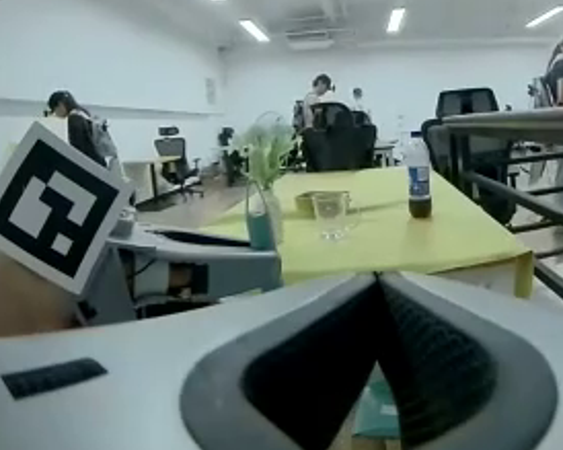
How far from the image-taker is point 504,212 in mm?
1440

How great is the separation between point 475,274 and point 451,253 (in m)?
0.064

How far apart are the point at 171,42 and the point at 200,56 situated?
90.8 centimetres

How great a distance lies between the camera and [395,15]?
412.2 centimetres

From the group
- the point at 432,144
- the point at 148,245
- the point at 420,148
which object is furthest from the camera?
the point at 432,144

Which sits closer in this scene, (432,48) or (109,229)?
(109,229)

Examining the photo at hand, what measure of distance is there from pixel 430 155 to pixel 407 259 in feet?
3.918

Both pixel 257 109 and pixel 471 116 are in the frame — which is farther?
pixel 257 109

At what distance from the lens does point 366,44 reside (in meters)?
4.692

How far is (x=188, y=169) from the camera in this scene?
16.829 feet

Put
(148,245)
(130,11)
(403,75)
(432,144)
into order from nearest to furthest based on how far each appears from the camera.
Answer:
(148,245), (432,144), (130,11), (403,75)

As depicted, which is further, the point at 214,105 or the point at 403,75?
the point at 214,105

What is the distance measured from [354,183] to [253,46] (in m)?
5.252

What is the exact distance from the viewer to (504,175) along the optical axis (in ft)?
4.604

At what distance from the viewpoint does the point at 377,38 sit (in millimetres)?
4586

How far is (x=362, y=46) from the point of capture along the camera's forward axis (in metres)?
4.731

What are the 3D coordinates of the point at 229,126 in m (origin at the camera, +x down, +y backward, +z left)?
(-1.868, -6.051, 1.085)

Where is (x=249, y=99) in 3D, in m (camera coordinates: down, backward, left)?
(-2.346, -5.781, 0.698)

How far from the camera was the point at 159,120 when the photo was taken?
512.3cm

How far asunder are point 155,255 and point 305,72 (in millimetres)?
5843

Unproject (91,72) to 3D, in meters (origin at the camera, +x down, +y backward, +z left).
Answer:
(-1.754, -3.685, 2.601)

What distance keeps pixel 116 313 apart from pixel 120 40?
5.109 metres

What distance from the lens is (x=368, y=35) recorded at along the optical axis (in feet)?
15.164
